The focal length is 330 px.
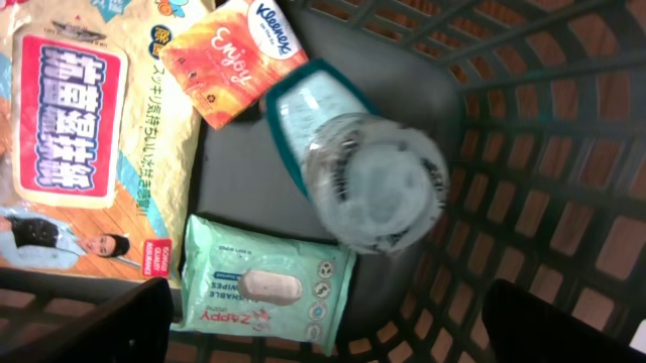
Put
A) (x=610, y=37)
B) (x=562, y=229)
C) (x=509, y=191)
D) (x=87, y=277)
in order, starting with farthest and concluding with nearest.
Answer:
1. (x=87, y=277)
2. (x=509, y=191)
3. (x=562, y=229)
4. (x=610, y=37)

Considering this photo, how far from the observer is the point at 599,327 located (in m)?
0.141

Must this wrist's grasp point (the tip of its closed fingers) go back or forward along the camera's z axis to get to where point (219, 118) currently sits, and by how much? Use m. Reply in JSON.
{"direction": "forward", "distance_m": 0.104}

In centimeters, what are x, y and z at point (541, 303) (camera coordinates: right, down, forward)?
(5.1, 2.8, 7.6)

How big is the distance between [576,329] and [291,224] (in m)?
0.206

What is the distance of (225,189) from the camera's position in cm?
24.2

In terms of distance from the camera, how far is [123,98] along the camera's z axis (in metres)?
0.196

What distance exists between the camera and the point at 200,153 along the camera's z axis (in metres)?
0.235

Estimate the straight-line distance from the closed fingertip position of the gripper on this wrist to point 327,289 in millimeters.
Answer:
159

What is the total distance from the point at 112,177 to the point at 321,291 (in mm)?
160

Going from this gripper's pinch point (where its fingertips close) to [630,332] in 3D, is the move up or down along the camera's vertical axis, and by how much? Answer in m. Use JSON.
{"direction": "down", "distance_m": 0.027}

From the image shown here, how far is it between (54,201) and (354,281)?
215 millimetres

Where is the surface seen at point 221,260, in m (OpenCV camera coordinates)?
(-0.073, 0.055, 0.228)

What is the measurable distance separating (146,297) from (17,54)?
17.3cm

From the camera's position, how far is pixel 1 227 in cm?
19.2

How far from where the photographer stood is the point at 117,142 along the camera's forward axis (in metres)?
0.199

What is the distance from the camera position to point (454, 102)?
0.252 meters

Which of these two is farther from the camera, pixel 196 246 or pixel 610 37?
pixel 196 246

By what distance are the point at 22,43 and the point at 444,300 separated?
29.5 centimetres

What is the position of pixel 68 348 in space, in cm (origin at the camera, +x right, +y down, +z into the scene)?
(-4.9, 3.2, 6.2)

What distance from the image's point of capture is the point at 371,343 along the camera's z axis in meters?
0.263

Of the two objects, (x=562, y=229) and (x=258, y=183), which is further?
(x=258, y=183)

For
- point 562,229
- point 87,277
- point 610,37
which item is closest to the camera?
point 610,37

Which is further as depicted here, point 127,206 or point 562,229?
point 127,206

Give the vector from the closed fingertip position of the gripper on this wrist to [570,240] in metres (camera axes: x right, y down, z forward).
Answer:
(0.122, -0.005, 0.065)

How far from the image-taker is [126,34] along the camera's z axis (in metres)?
0.190

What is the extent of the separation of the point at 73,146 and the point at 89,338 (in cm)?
16.6
